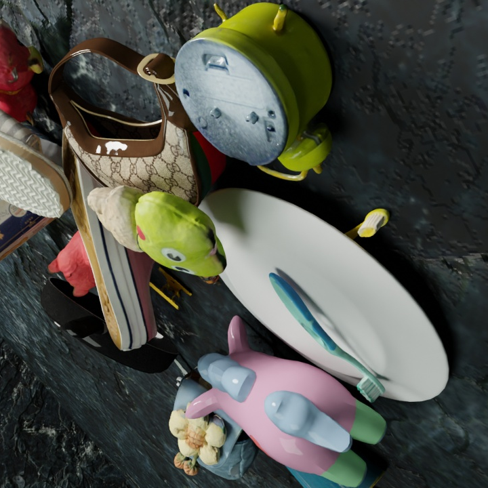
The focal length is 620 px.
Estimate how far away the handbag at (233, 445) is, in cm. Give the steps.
Opposite edges: (178, 382), (246, 470)
True size parallel to the image plane ≈ 15.3 cm
Apparent size = √((246 - 178)² + (470 - 382)²) = 111 px
Distance = focal length · true size / apparent size = 620 · 15.3 / 111 = 85.5 cm
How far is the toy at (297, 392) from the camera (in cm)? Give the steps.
Opposite edges: (202, 356), (377, 442)
True size parallel to the image plane ≈ 18.3 cm
Apparent size = √((377 - 202)² + (442 - 356)²) = 195 px
Distance = focal length · true size / apparent size = 620 · 18.3 / 195 = 58.2 cm
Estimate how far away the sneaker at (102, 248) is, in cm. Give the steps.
Opposite edges: (66, 140), (129, 350)
True size parallel to the image plane ≈ 21.8 cm
Apparent size = √((129 - 66)² + (350 - 140)²) = 219 px
Distance = focal length · true size / apparent size = 620 · 21.8 / 219 = 61.7 cm
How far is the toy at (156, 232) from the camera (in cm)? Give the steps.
Opposite edges: (89, 193), (226, 262)
True size parallel to the image plane ≈ 11.6 cm
Apparent size = √((226 - 89)² + (262 - 193)²) = 153 px
Distance = focal length · true size / apparent size = 620 · 11.6 / 153 = 47.0 cm
